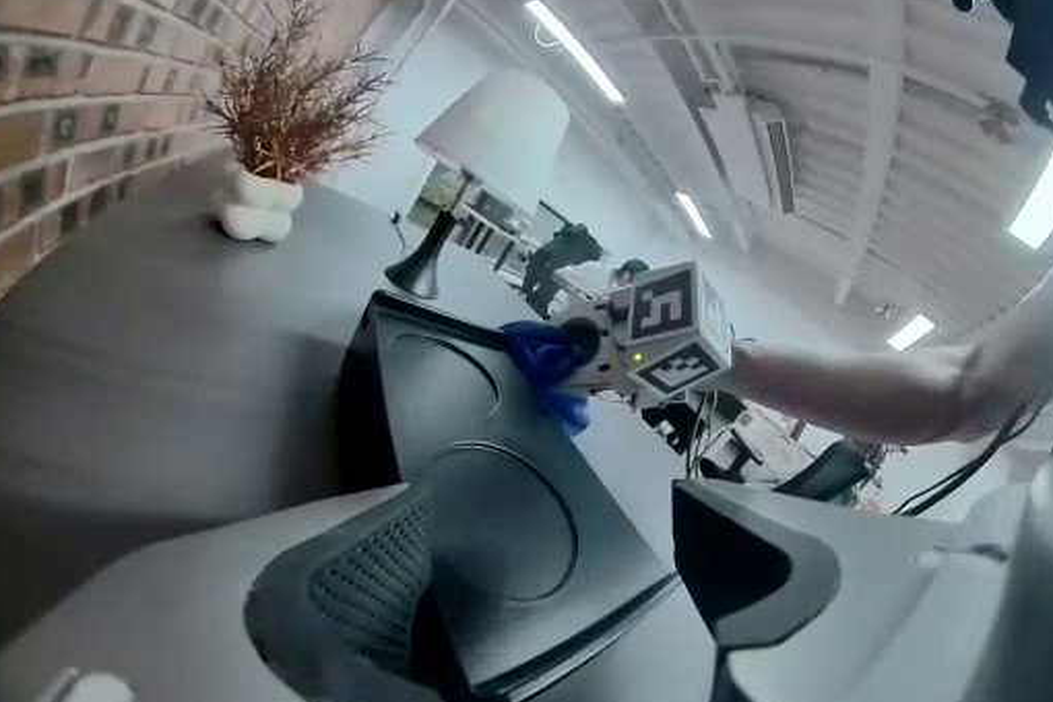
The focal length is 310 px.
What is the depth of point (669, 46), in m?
1.851
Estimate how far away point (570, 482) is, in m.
0.185
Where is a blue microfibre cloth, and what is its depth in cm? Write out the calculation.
Location: (544, 354)
Endpoints: (522, 321), (587, 426)
Size in the image = √((587 - 522)² + (426 - 321)²) = 123 px
True size ≈ 13.1 cm
Depth = focal length × true size / size in the image = 310 × 13.1 / 123 = 33.0 cm
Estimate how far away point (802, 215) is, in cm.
294.2
